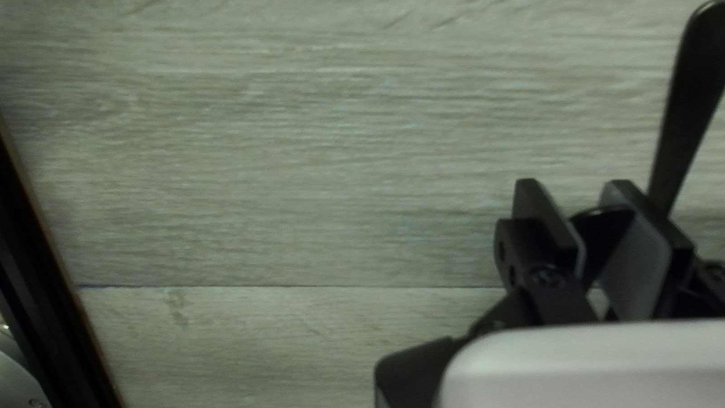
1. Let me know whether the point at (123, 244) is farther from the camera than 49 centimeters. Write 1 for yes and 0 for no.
0
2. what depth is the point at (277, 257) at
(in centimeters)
Maybe 22.2 centimeters.
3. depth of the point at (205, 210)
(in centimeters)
Looks like 21.2 centimeters.
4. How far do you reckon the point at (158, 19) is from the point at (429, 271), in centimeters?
The distance is about 14.7 centimeters.
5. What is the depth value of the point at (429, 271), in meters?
Its depth is about 0.221 meters.
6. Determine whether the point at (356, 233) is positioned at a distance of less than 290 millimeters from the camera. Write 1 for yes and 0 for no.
1
